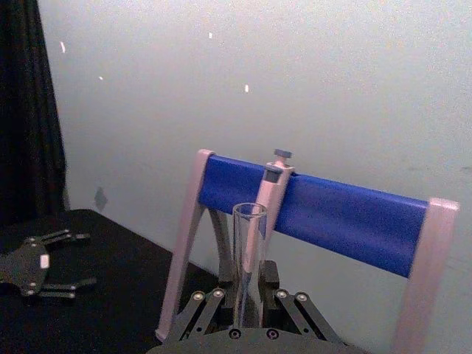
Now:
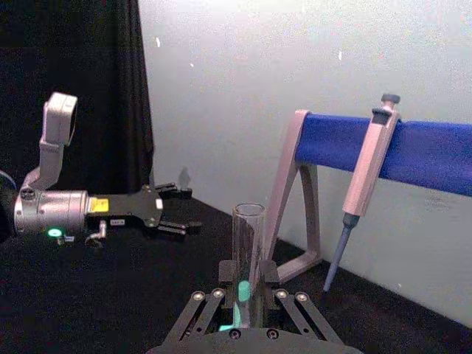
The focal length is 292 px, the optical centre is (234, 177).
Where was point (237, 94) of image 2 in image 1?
[149, 115]
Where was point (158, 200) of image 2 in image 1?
[43, 257]
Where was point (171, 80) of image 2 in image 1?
[80, 92]
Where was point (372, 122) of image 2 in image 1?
[264, 179]
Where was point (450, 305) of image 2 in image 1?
[348, 332]
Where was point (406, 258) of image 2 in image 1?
[312, 290]
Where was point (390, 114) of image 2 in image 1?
[281, 172]
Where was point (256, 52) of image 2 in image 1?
[166, 74]
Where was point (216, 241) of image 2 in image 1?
[129, 278]
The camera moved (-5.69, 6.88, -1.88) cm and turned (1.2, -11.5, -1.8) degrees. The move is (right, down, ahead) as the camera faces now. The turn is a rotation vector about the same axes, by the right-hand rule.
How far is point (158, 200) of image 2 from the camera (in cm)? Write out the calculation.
In image 1: (43, 257)
Lens distortion: small
With the camera's turn undone = (43, 257) rotated by (-1.2, 11.5, 1.8) degrees = (115, 251)
Shift in y = 251 - 200 = 51 px
Pixels from centre = 251 - 177 = 74 px
Depth = (focal length · move down - pixels from centre · move ahead) / shift = (292 · 6.88 - 74 · (-1.88)) / 51 = (2008.96 - (-139.12)) / 51 = 2148.08 / 51 = 42.1 cm
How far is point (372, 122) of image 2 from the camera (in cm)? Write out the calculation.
In image 1: (264, 179)
Lens distortion: small
With the camera's turn undone = (264, 179) rotated by (-1.2, 11.5, 1.8) degrees = (325, 187)
Shift in y = 187 - 122 = 65 px
Pixels from centre = 187 - 177 = 10 px
Depth = (focal length · move down - pixels from centre · move ahead) / shift = (292 · 6.88 - 10 · (-1.88)) / 65 = (2008.96 - (-18.8)) / 65 = 2027.76 / 65 = 31.2 cm
